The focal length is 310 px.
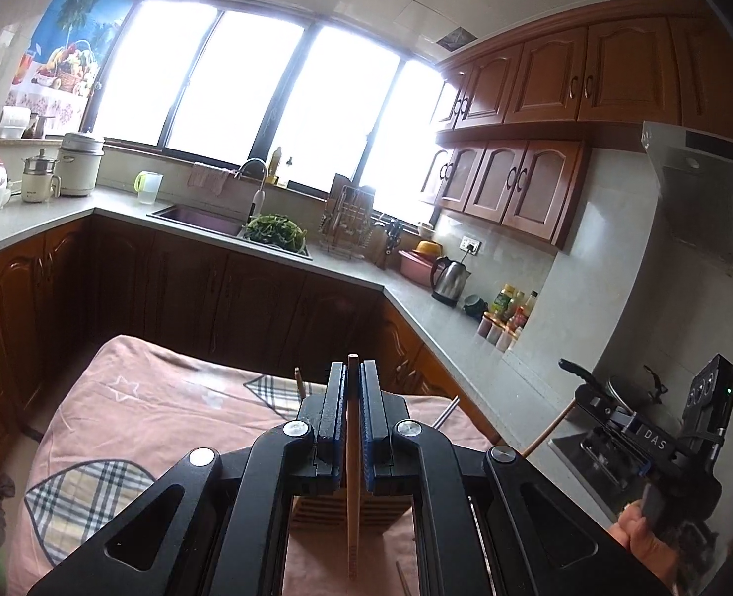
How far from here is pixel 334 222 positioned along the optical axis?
63.69 inches

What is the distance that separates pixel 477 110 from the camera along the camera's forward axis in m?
1.245

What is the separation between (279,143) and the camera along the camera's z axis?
5.605ft

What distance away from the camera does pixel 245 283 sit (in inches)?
49.08

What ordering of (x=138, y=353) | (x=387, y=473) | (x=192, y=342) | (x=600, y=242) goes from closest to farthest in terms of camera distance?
(x=387, y=473), (x=138, y=353), (x=600, y=242), (x=192, y=342)

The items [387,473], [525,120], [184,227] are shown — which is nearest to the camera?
[387,473]

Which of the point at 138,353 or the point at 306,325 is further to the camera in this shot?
the point at 306,325

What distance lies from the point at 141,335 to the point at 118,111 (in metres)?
1.553

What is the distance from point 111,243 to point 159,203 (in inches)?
17.51

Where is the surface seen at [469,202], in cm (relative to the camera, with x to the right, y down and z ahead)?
(51.0, -46.6, 140.2)

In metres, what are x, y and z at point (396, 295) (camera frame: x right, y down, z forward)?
(0.129, -0.010, 1.325)

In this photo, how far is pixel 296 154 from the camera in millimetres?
1762

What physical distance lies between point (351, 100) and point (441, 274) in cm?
128.7

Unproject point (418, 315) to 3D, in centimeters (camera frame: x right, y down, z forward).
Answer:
(20.3, 6.9, 118.5)

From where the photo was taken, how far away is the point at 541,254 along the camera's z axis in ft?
4.126

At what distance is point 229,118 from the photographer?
155.6 centimetres

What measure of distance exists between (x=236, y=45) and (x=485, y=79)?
155.3 centimetres

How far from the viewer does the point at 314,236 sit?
1.716 m

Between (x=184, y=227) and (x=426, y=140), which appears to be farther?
(x=426, y=140)

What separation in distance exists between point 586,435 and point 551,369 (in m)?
0.296

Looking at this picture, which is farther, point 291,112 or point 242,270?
point 291,112

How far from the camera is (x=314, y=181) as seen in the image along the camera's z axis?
185.7cm

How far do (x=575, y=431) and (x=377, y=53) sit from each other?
7.662 feet
